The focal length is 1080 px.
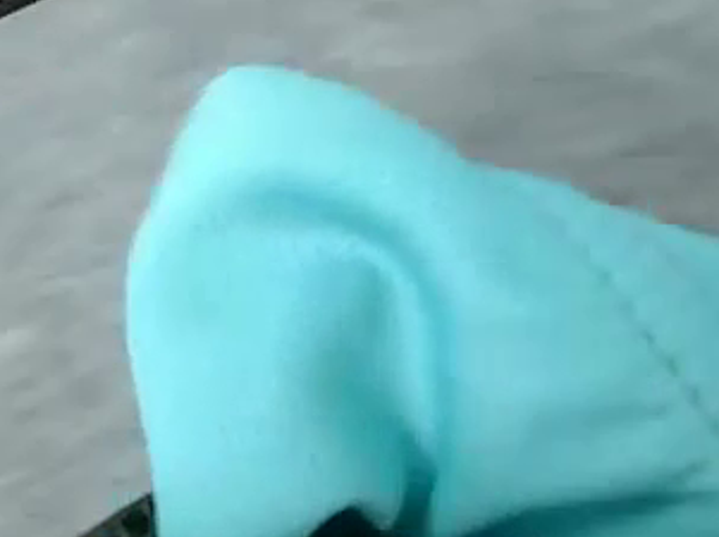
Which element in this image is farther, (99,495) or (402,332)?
(99,495)

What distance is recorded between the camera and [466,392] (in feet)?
0.411

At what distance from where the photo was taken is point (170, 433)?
4.73 inches

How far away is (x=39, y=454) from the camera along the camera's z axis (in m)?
0.288

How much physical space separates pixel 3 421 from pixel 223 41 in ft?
0.410

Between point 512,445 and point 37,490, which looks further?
point 37,490

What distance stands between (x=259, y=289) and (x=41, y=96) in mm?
224

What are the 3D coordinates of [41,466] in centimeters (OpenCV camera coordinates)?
(-8.6, 5.4, 28.7)

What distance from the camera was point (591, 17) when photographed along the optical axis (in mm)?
296

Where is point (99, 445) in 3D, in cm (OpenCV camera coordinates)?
(-7.0, 4.7, 28.6)

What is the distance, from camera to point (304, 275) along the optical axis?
0.122 m

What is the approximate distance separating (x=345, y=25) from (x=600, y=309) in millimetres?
200

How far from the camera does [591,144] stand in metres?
0.286

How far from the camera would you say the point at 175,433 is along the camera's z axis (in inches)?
4.72

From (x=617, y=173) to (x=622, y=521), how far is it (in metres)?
0.167

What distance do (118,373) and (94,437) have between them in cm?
1.9

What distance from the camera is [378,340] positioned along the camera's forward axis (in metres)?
0.125

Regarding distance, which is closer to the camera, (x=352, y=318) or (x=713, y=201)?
(x=352, y=318)

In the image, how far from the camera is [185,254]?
0.401 ft

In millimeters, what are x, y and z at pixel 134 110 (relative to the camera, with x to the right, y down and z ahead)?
(-65, -46, 315)
